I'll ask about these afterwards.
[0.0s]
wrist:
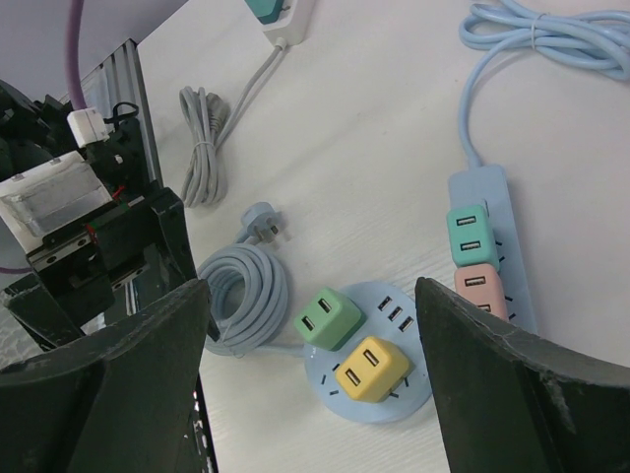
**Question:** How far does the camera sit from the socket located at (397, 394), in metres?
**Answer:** 0.305 m

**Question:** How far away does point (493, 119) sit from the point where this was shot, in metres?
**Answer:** 0.379 m

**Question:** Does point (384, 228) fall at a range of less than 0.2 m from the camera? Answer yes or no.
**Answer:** no

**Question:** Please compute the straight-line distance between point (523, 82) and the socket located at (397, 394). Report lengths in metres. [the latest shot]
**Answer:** 0.290 m

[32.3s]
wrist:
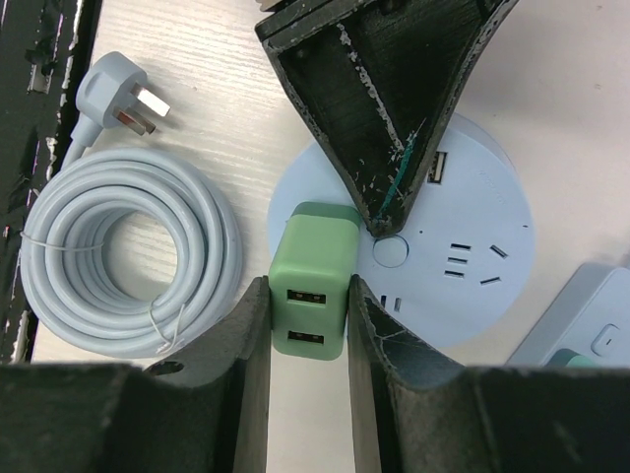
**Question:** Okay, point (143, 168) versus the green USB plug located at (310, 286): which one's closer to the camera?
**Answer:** the green USB plug located at (310, 286)

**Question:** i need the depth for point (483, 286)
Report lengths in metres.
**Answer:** 0.174 m

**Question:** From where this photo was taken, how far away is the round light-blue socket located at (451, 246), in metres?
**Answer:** 0.170 m

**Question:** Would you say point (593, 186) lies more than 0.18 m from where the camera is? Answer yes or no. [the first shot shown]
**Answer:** yes

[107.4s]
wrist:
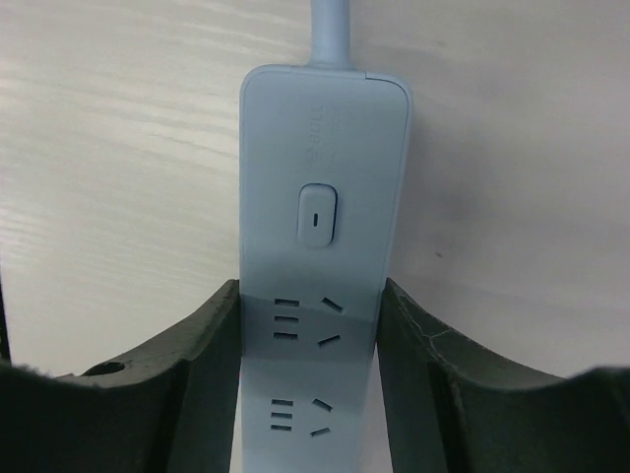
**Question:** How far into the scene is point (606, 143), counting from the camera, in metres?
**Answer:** 0.135 m

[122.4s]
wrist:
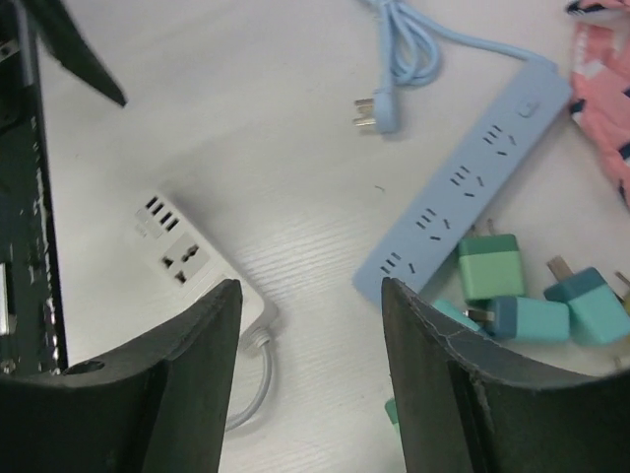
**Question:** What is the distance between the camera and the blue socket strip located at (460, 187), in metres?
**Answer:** 0.314 m

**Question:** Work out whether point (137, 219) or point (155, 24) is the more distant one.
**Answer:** point (155, 24)

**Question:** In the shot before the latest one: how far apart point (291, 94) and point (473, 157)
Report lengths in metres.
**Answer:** 0.070 m

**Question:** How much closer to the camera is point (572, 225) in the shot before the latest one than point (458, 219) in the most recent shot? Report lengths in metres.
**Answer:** 0.164 m

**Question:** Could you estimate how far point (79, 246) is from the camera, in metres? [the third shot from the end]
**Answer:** 0.226 m

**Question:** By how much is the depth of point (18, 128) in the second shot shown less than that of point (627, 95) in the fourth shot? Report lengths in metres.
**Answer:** 0.084 m

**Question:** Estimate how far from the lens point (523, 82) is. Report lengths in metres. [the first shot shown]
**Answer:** 0.378 m

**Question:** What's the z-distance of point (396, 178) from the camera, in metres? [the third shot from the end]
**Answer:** 0.149 m

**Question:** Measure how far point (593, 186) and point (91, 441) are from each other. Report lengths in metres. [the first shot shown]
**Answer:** 0.360 m

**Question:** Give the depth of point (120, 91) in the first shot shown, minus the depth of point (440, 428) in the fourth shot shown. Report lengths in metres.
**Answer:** 0.630 m

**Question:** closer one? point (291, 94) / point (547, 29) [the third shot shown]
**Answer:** point (291, 94)

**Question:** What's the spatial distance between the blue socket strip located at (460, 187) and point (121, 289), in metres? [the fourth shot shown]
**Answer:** 0.299 m

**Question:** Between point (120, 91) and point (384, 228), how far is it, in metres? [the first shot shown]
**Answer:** 0.555 m

